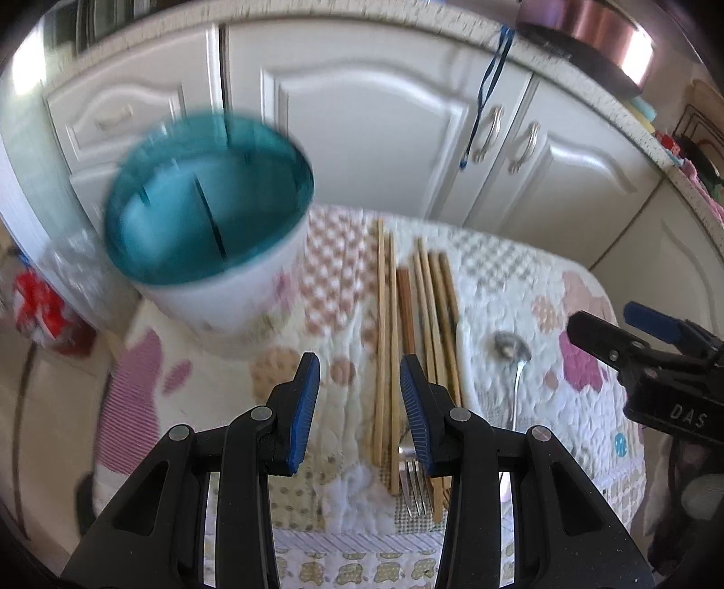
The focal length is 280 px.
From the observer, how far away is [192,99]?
0.285 meters

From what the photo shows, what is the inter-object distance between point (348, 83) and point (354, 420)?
40.3 centimetres

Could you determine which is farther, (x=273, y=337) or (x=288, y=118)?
(x=288, y=118)

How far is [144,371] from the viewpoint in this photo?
17.4 centimetres

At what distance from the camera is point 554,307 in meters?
0.273

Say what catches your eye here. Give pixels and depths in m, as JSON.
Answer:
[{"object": "wooden chopsticks", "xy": [384, 339], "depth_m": 0.220}, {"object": "fork", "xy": [414, 480], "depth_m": 0.163}]

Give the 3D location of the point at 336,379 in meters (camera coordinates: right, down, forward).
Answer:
(-0.016, 0.061, 0.201)

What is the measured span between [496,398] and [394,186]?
381mm

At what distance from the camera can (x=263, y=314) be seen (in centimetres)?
15.0

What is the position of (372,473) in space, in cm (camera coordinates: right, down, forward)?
(1.0, 12.2, 16.4)

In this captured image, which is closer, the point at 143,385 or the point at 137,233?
the point at 137,233

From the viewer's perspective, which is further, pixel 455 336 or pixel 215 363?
pixel 455 336

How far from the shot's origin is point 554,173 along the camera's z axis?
1.259ft

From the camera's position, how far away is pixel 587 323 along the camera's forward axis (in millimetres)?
110

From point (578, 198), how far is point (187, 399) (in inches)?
27.15

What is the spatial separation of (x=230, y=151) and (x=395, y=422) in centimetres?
22.2

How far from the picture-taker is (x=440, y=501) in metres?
0.146

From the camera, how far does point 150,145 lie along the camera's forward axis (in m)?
0.119
